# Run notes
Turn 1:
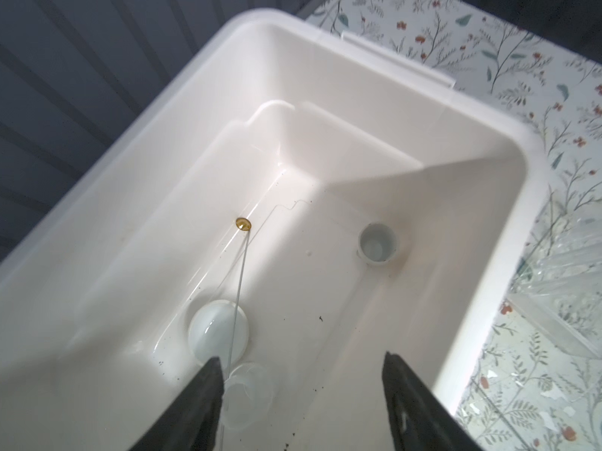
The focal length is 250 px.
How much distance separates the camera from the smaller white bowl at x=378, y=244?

Approximately 30.1 cm.

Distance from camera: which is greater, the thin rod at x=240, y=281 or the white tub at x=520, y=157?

The thin rod is more distant.

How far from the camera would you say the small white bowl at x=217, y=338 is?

Depth: 27.8 cm.

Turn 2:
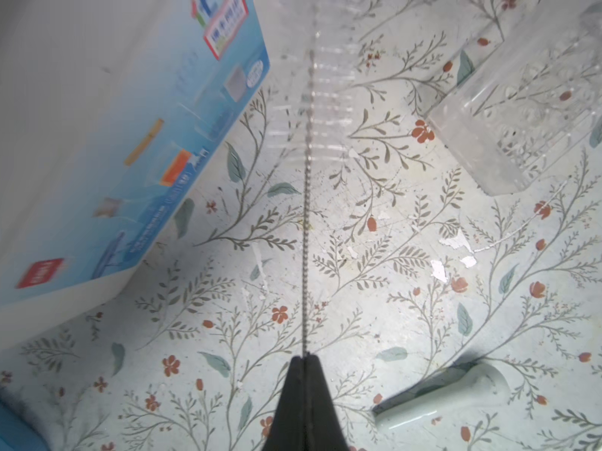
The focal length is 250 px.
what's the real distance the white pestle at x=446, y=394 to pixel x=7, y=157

26.5 cm or so.

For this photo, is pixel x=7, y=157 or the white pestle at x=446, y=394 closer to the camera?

Pixel x=7, y=157 is closer.

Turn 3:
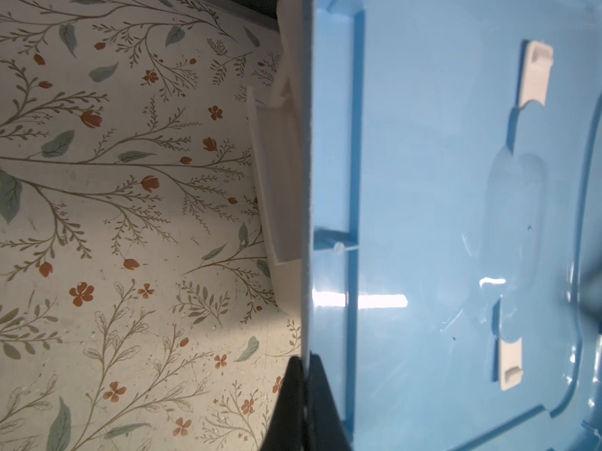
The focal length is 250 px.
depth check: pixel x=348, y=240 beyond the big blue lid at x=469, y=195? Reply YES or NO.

NO

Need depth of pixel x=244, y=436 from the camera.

About 24.2 cm.

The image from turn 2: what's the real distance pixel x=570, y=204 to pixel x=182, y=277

31.3 cm

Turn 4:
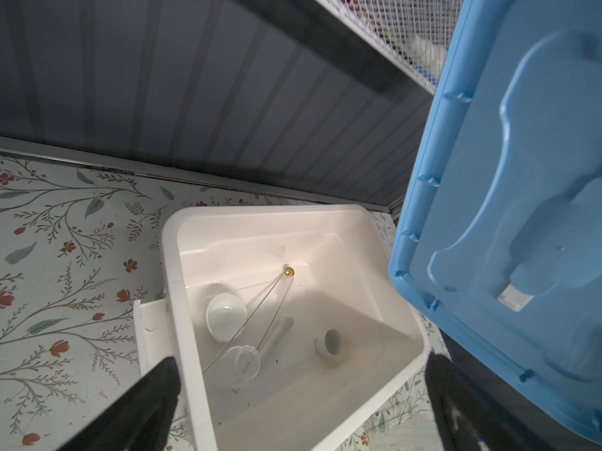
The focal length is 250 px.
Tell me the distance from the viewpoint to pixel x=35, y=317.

The camera is 28.2 cm from pixel x=35, y=317.

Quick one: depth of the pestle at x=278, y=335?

Looks like 42.7 cm.

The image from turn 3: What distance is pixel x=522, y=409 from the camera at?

Estimated at 15.7 cm.

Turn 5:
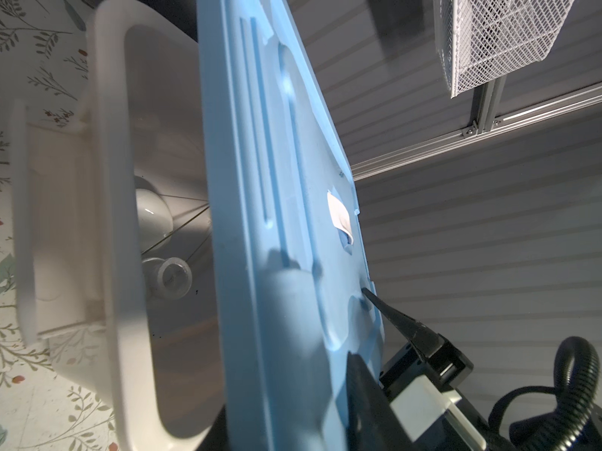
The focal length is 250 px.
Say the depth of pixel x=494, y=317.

That's 61.6 cm.

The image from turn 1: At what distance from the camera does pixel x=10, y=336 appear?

It's about 16.1 cm away.

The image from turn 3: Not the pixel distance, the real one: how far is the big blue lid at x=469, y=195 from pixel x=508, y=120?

roughly 4.4 cm

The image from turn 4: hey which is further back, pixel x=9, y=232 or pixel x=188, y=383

Pixel x=9, y=232, by depth.

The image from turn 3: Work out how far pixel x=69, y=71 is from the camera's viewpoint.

It's 24.3 cm away.

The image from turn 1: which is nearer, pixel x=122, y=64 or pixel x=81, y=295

Pixel x=81, y=295, by the look of it.

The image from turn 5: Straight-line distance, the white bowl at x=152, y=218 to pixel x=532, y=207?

They're about 79.9 cm apart.

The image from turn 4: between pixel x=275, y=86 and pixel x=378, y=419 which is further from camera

The farther one is pixel x=378, y=419.

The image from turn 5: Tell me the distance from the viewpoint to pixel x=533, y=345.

It's 57.3 cm away.

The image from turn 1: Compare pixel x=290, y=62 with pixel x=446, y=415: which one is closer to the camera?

Pixel x=446, y=415, I think.

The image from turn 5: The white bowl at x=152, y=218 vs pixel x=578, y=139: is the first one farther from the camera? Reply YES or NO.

NO

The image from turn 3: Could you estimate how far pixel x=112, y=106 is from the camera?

Somewhere near 25.3 cm.

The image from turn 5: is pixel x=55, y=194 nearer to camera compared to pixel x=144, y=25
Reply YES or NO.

YES

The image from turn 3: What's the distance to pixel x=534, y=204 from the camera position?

14.6 cm.

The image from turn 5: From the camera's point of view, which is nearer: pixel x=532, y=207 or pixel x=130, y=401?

Pixel x=130, y=401 is nearer.

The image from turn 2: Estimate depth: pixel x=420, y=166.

Around 20.0 cm.

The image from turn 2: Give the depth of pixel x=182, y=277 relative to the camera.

21.9 cm from the camera.

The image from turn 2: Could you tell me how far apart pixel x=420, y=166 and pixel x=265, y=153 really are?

The distance is about 12.5 cm.

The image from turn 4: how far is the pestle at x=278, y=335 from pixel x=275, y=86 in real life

Somewhere around 37.7 cm.

